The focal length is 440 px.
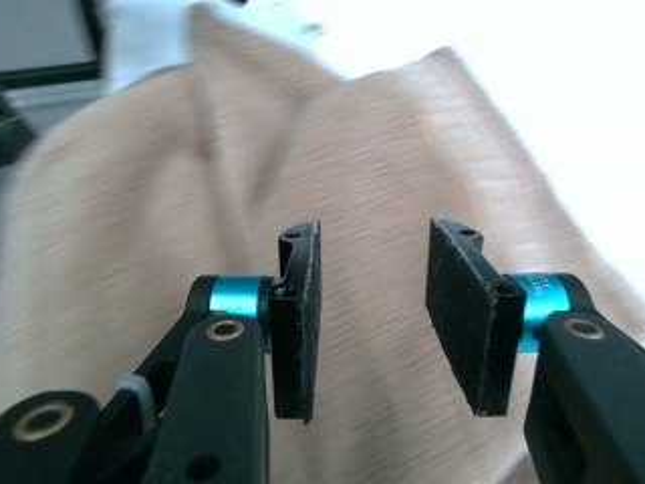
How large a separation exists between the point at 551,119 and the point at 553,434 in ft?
0.978

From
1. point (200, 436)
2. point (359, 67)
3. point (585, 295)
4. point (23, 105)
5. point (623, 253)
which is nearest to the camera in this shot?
point (200, 436)

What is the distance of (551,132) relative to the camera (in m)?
0.303

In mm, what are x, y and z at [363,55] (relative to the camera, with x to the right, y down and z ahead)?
(33, -150, 351)

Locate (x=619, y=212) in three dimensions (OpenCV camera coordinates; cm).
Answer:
(18.2, -1.8, 26.3)

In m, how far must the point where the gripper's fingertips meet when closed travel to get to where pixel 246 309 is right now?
0.042

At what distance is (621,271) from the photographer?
240 millimetres

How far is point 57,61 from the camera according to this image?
1278mm

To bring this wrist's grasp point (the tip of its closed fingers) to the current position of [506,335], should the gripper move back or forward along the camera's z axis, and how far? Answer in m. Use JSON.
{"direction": "back", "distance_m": 0.036}

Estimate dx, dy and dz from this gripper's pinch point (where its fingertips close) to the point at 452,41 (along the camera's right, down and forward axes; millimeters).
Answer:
(99, -175, 253)

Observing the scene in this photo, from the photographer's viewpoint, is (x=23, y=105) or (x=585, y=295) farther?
(x=23, y=105)

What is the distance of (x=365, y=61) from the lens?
0.347m

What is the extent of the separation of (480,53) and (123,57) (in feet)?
0.940

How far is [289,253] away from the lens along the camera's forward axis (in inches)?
3.92

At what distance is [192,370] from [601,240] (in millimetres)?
263

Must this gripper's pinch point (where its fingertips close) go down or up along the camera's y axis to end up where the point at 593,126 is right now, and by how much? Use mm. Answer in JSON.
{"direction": "up", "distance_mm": 89}

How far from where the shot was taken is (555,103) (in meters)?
0.321

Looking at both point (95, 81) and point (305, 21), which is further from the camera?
point (95, 81)

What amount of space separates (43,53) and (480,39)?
1346 millimetres

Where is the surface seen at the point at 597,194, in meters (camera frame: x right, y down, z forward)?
(0.173, -0.030, 0.271)

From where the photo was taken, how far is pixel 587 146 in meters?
0.296

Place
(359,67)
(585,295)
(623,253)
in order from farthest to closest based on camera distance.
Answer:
(359,67) > (623,253) > (585,295)

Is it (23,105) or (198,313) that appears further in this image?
(23,105)

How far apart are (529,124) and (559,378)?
0.288 meters

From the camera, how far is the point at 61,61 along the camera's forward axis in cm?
128.1

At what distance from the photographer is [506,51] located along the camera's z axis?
358 millimetres

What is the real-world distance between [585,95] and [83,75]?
52.47 inches
